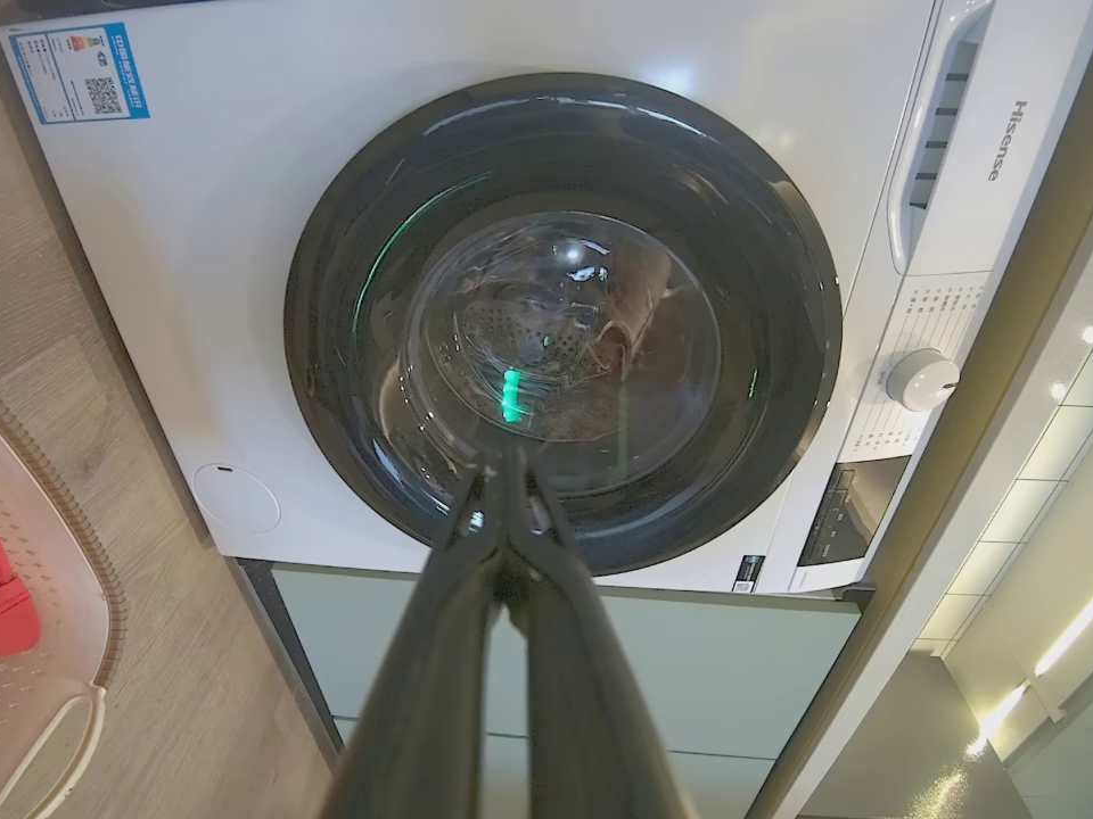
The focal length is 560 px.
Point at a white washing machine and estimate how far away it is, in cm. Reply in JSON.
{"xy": [608, 231], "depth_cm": 44.4}
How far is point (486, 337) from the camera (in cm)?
52.3
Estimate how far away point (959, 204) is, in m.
0.390
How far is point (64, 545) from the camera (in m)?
0.388
